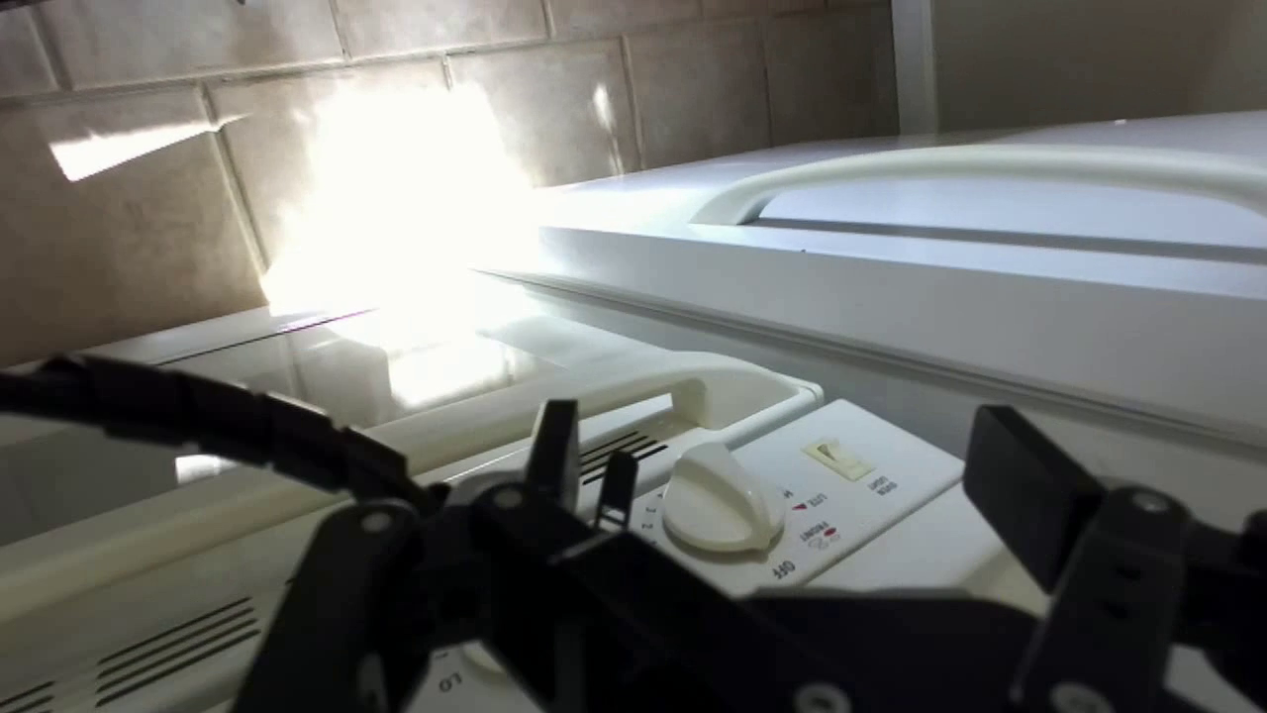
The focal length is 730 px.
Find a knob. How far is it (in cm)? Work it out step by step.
Location: (720, 500)
Edges: (672, 470), (769, 548)
Span in pixels = √((769 − 672)² + (548 − 470)²) = 124 px
Real span ≈ 5.1 cm
Distance = focal length × real span / span in pixels = 730 × 5.1 / 124 = 30.0 cm
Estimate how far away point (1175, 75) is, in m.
1.084
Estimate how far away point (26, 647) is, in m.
0.275
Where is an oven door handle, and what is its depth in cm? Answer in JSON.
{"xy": [633, 383], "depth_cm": 34.5}
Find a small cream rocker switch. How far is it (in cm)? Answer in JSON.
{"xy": [839, 458], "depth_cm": 34.0}
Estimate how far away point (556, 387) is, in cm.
33.2
